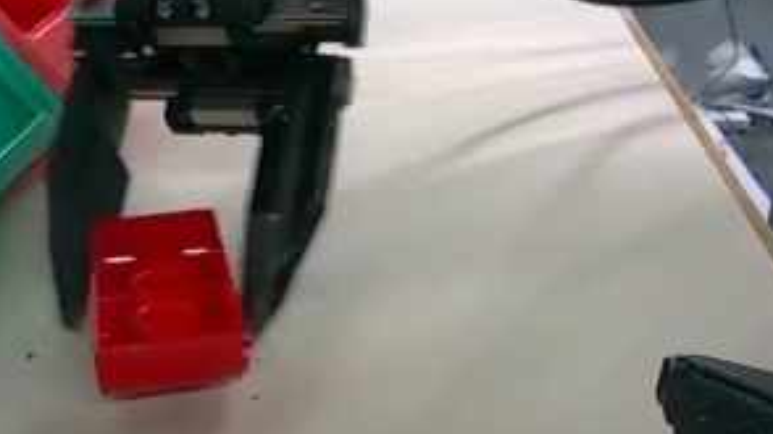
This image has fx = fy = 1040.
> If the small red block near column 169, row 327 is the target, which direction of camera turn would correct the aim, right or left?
left
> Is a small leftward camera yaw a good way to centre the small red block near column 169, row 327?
yes
